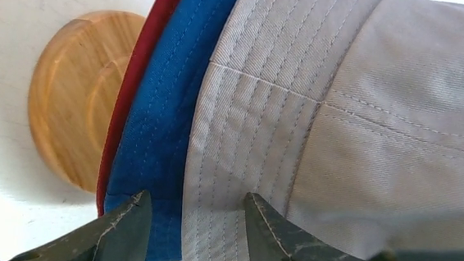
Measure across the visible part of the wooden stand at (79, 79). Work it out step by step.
Actual size ≈ 12.2 cm
Edges: (53, 171), (99, 11)
Apparent size = √((99 − 53)² + (171 − 11)²) = 166 px
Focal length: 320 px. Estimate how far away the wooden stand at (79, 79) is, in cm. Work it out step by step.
Depth = focal length × actual size / apparent size = 320 × 12.2 / 166 = 23.5 cm
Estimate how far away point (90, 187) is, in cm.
26.3
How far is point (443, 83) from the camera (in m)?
0.119
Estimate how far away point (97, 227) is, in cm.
9.8
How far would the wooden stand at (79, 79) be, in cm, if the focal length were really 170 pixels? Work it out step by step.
Depth = focal length × actual size / apparent size = 170 × 12.2 / 166 = 12.5 cm
